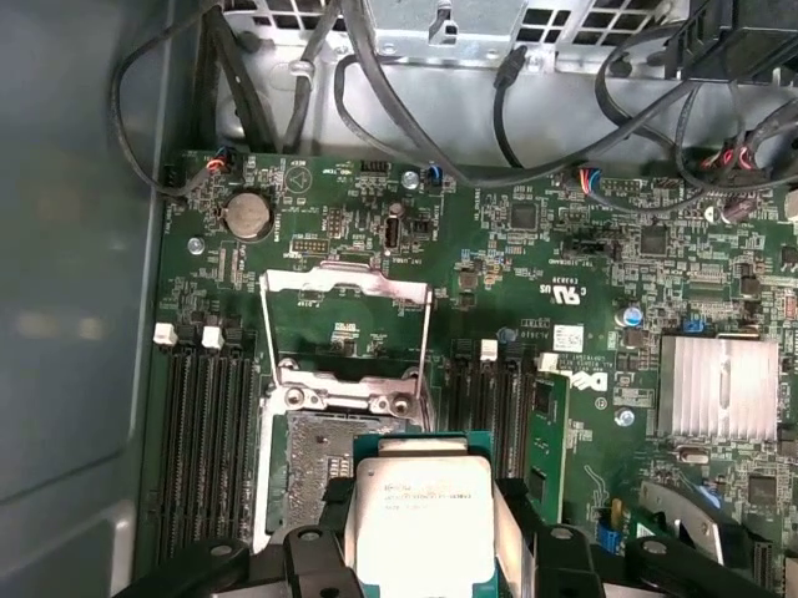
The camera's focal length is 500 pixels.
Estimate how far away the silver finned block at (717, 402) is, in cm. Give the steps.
Real size ≈ 4.2 cm
Endpoints: (716, 440), (721, 338)
Size in the image = √((721 - 716)² + (440 - 338)²) = 102 px
Depth = focal length × real size / size in the image = 500 × 4.2 / 102 = 20.6 cm
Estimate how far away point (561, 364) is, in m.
0.217
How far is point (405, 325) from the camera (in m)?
0.220
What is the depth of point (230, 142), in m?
0.242
